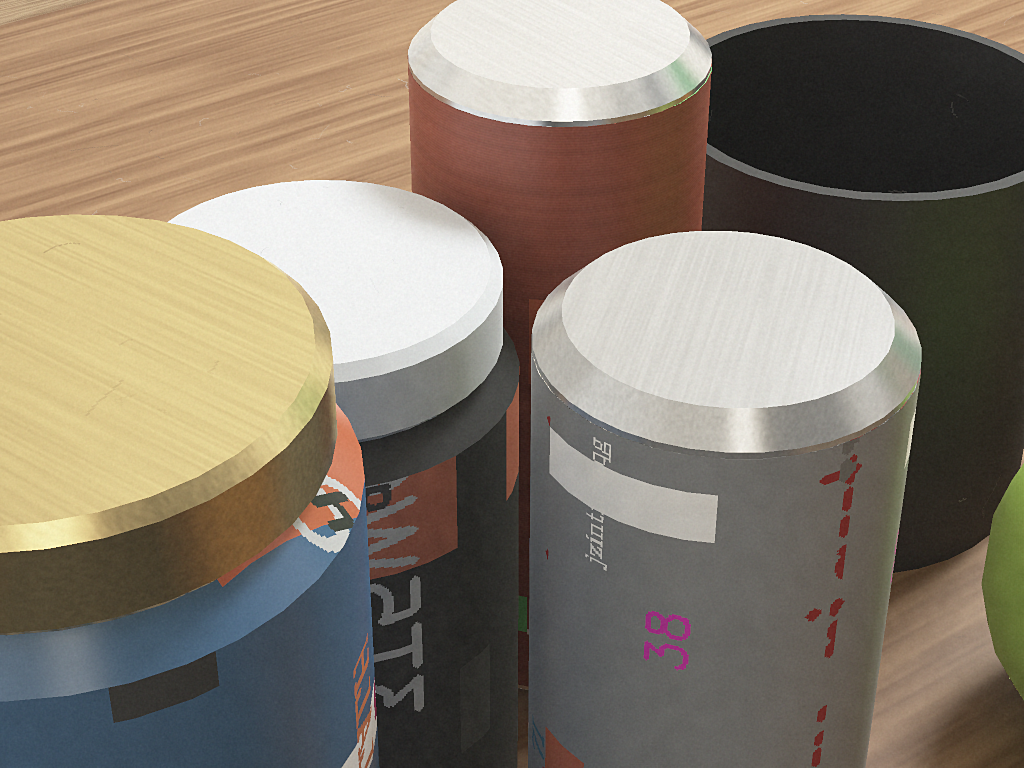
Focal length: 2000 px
Question: In this picture, how far from the camera is the spot at pixel <46, 254>?
Answer: 255 mm

Question: In this picture, how far from the camera is the spot at pixel <219, 271>?
Answer: 252 mm

Question: In this picture, how far from the camera is the spot at pixel <422, 269>?
Answer: 319 mm

